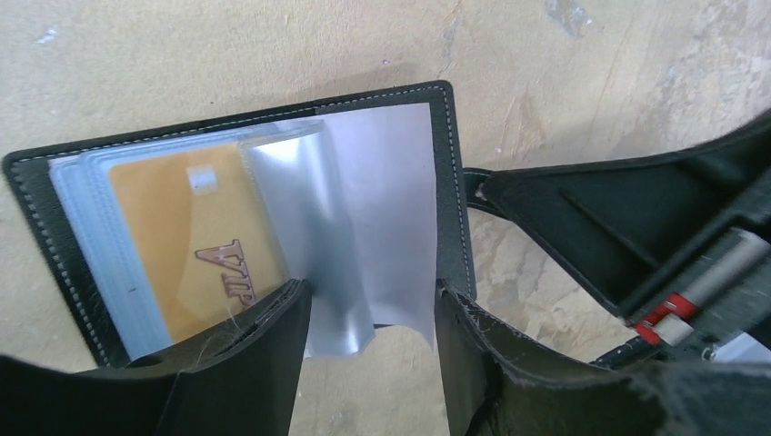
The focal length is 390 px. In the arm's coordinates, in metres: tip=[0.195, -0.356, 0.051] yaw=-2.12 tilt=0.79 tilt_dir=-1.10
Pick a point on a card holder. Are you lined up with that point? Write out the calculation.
Card holder: at (27, 163)
Spot straight below the gripper: (359, 279)
Error right in the picture ≈ -0.101 m
Error up in the picture ≈ 0.047 m
Picture right, in the arm's axes = (cos(yaw), sin(yaw)) = (cos(-2.12), sin(-2.12)) = (-0.522, -0.853)
Picture up, in the arm's axes = (-sin(yaw), cos(yaw)) = (0.853, -0.522)
Move = error right · picture right + error up · picture up = -0.101 · (-0.522, -0.853) + 0.047 · (0.853, -0.522) = (0.093, 0.062) m
Target = tip + move = (0.195, -0.356) + (0.093, 0.062) = (0.288, -0.294) m
Length of the move = √(0.093² + 0.062²) = 0.112 m
Lined up (within 0.02 m)? 0.112 ≥ 0.02, so no
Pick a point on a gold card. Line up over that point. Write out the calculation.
Gold card: at (191, 208)
Spot straight below the gripper: (359, 279)
Error right in the picture ≈ -0.058 m
Error up in the picture ≈ 0.031 m
Picture right, in the arm's axes = (cos(yaw), sin(yaw)) = (cos(-2.12), sin(-2.12)) = (-0.522, -0.853)
Picture up, in the arm's axes = (-sin(yaw), cos(yaw)) = (0.853, -0.522)
Move = error right · picture right + error up · picture up = -0.058 · (-0.522, -0.853) + 0.031 · (0.853, -0.522) = (0.057, 0.033) m
Target = tip + move = (0.195, -0.356) + (0.057, 0.033) = (0.252, -0.323) m
Length of the move = √(0.057² + 0.033²) = 0.066 m
Lined up before the move (within 0.02 m)? 0.066 ≥ 0.02, so no
